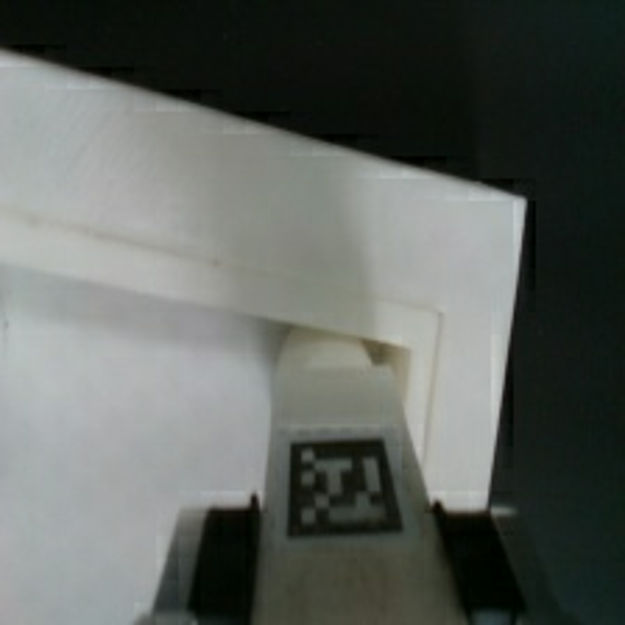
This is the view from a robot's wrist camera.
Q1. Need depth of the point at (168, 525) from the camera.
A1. Approx. 0.149 m

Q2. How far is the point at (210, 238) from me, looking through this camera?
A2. Approx. 0.112 m

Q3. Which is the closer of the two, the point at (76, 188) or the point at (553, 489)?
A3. The point at (76, 188)

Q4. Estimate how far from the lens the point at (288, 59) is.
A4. Approx. 0.134 m

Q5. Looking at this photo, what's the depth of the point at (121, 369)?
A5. Approx. 0.140 m

